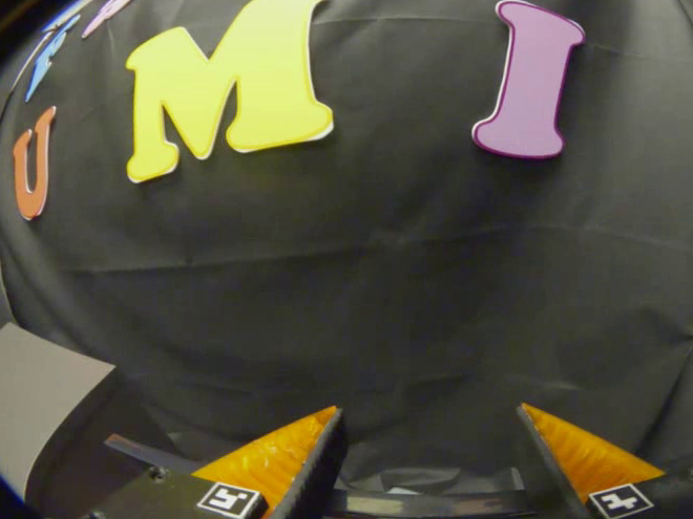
Input: Which of these two is further from the camera: the surface at (555, 87), the surface at (480, 462)?
Output: The surface at (480, 462) is farther.
Input: depth from camera for the surface at (499, 389)
Output: Looks like 61.3cm.
Input: If I'm looking through this camera, how far away is the surface at (208, 171)?
Output: It's about 47.8cm away.
Input: Could you estimate how far the surface at (504, 136) is from the camera?
Output: 40.7cm, roughly.
Input: Can you tell how far the surface at (558, 347) is from the camera?
Output: The camera is 52.9cm from the surface at (558, 347).
